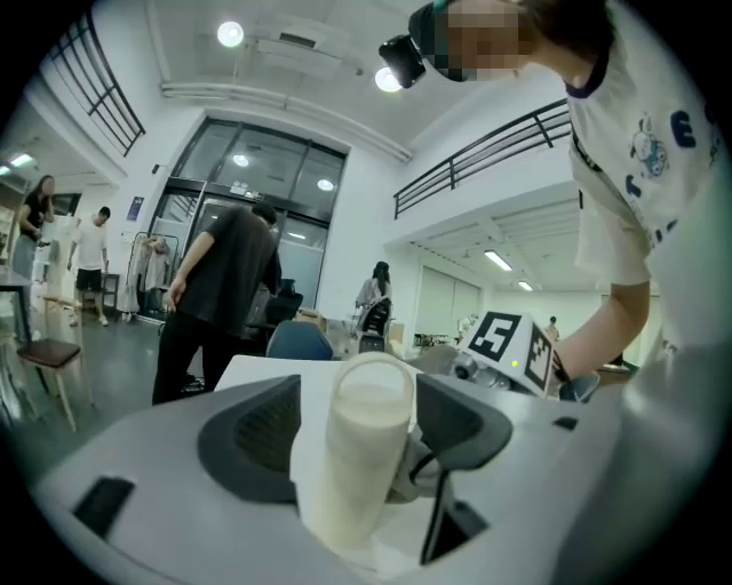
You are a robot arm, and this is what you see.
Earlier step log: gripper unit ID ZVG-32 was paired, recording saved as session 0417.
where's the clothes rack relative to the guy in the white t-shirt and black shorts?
next to him, on the right
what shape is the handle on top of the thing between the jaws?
a rounded loop
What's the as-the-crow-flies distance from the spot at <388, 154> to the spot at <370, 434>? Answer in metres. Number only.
5.15
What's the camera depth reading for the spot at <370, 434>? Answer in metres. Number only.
0.10
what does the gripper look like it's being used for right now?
gripping a cream-colored bottle
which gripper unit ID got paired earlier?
The paired gripper unit ID was ZVG-32.
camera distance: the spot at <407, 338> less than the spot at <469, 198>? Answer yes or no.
no
